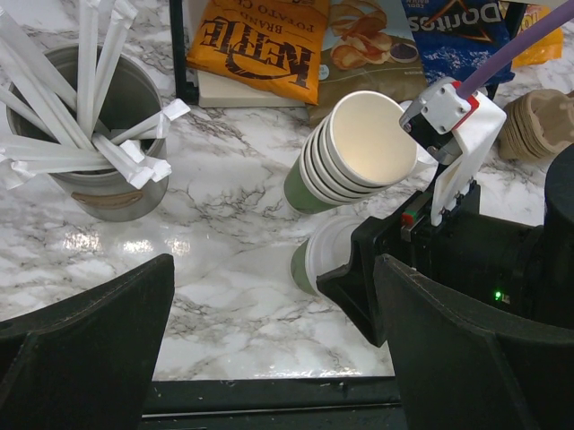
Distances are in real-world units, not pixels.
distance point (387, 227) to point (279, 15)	35 cm
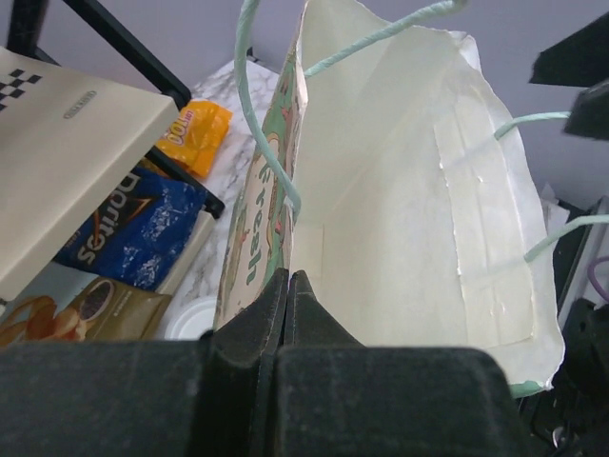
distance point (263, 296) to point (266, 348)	4 cm
